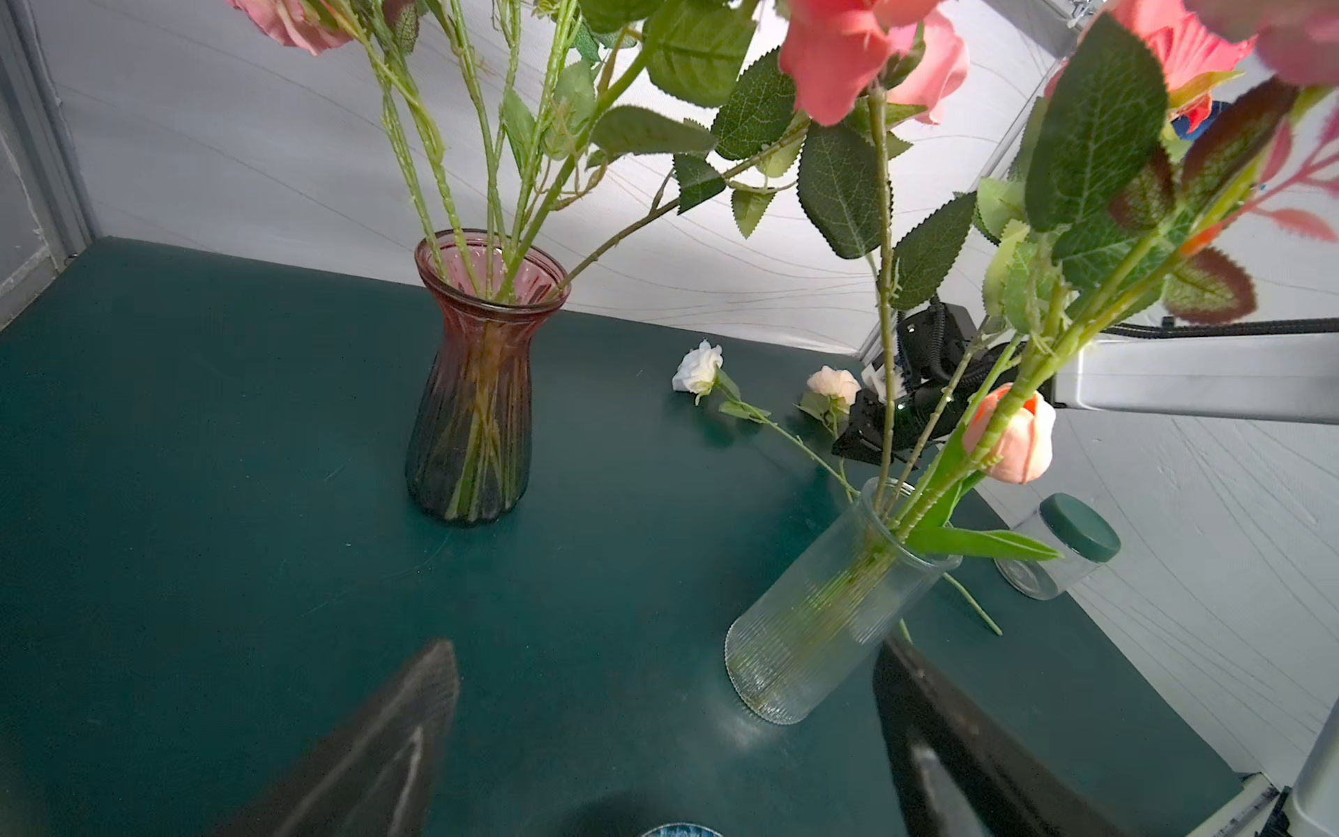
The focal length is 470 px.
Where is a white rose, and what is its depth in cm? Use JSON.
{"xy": [699, 364], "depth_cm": 64.7}
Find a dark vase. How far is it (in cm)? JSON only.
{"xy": [467, 466], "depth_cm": 37.2}
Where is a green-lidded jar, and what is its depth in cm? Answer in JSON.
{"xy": [1062, 524], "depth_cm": 56.7}
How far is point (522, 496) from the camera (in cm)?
44.7
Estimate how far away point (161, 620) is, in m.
0.291
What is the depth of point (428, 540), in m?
0.386
